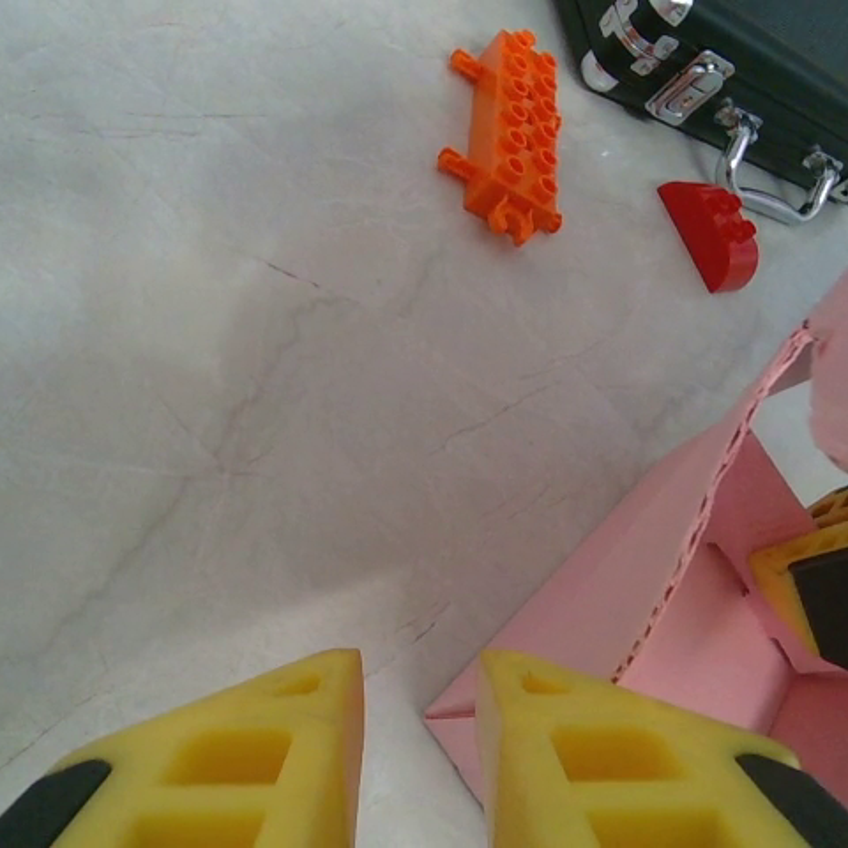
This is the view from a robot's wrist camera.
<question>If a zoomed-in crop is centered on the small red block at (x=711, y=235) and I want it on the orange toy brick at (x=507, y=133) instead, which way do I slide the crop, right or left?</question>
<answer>left</answer>
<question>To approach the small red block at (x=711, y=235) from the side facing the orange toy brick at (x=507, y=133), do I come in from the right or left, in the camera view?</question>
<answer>left</answer>
